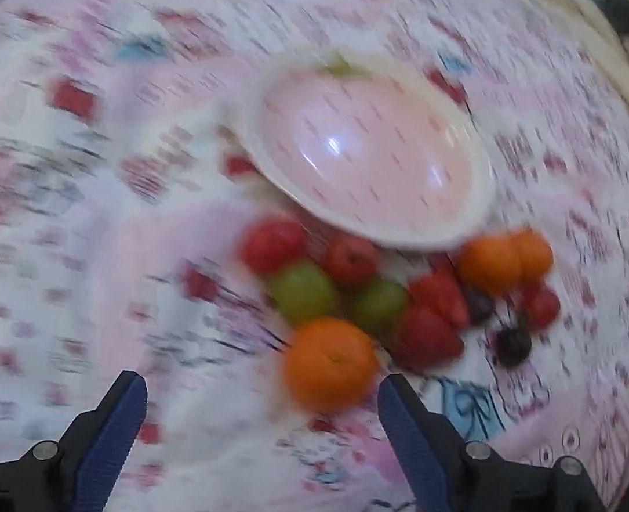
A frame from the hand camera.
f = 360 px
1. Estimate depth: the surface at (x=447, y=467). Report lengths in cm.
6.7 centimeters
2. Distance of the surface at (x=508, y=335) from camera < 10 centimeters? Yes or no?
no
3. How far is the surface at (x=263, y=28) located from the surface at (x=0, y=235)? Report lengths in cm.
28.1 centimeters
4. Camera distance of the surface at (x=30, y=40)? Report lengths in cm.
19.3 centimeters
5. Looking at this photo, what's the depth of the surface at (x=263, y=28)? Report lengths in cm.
28.6 centimeters
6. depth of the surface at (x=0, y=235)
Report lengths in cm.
13.3 centimeters
